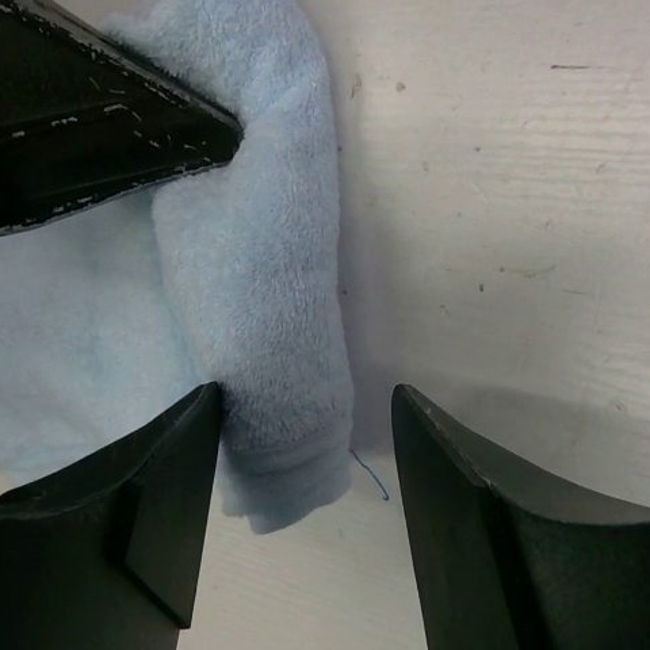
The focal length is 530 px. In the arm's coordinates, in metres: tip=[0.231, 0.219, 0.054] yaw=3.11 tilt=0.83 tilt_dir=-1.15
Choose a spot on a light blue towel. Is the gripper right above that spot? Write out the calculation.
Light blue towel: at (48, 339)
Where the gripper would land: (318, 390)
Gap right in the image: about -0.132 m
Gap up in the image: about 0.004 m
Image right, in the arm's axes = (cos(yaw), sin(yaw)) = (cos(3.11), sin(3.11)) = (-1.000, 0.032)
Image up, in the arm's axes = (-sin(yaw), cos(yaw)) = (-0.032, -1.000)
Move = gap right * image right + gap up * image up = -0.132 * (-1.000, 0.032) + 0.004 * (-0.032, -1.000) = (0.132, -0.008) m
New position = tip + move = (0.231, 0.219) + (0.132, -0.008) = (0.363, 0.211) m
Distance to move = sqrt(0.132^2 + (-0.008)^2) = 0.132 m
Lined up (within 0.02 m)? 0.132 >= 0.02, so no
